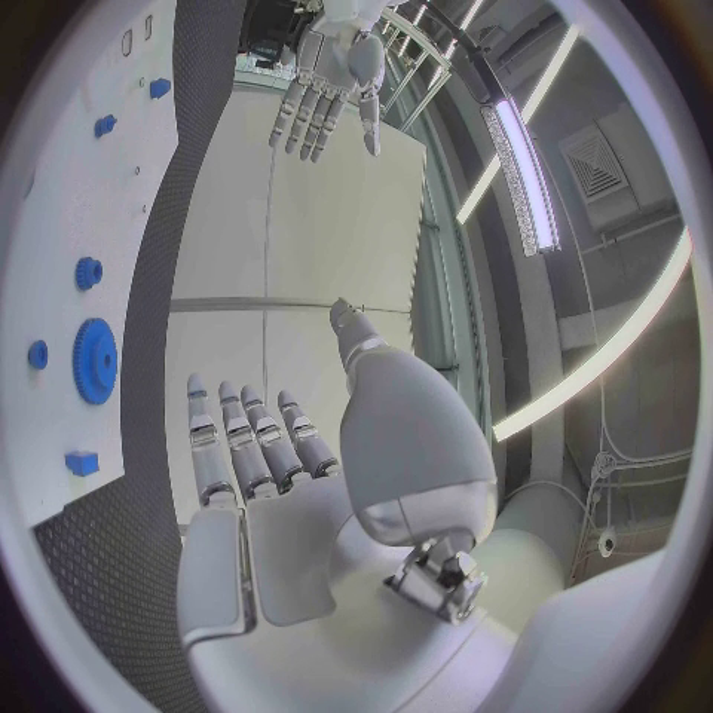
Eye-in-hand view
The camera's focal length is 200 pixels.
(1) What distance is the spot at pixel x=181, y=285 from the camera at?
A) 42.9 cm
B) 70.9 cm
Solution: B
(2) Let me know whether the spot at pixel x=187, y=287 is farther from the camera than 200 cm.
A) No
B) Yes
Solution: A
(3) Between the spot at pixel x=181, y=285 and the spot at pixel x=187, y=287, how far is it?
A) 2.1 cm
B) 3.2 cm
C) 1.3 cm
D) 0.9 cm
Solution: B
